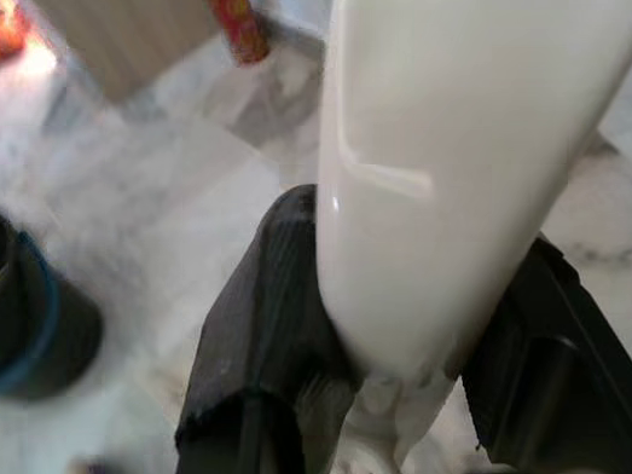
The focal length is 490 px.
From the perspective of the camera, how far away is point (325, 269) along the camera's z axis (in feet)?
0.201

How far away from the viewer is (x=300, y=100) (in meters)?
1.157

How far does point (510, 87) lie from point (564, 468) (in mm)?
53

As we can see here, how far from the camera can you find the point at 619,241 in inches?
31.50

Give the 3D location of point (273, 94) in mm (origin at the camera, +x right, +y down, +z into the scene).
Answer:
(-103, -348, 1193)

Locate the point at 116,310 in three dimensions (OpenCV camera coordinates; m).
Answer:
(-0.376, 0.137, 0.951)

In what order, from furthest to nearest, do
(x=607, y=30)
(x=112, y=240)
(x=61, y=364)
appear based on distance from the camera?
(x=112, y=240)
(x=61, y=364)
(x=607, y=30)

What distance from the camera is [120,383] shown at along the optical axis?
0.874 meters

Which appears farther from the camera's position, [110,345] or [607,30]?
[110,345]

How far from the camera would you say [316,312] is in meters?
0.062

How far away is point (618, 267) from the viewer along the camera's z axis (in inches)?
30.97

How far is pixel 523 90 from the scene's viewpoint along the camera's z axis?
0.064 m

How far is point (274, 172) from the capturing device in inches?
41.03

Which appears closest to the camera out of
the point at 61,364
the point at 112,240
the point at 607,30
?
the point at 607,30

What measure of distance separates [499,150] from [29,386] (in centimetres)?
93.6

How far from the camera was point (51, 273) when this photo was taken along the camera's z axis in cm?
79.9

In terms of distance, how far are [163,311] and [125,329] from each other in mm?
78

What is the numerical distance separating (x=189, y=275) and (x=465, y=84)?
927mm

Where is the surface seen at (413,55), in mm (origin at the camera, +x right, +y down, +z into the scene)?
(14, -26, 68)

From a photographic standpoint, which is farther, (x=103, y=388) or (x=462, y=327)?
(x=103, y=388)

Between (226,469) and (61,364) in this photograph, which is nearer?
(226,469)

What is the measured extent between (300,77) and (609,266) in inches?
31.55
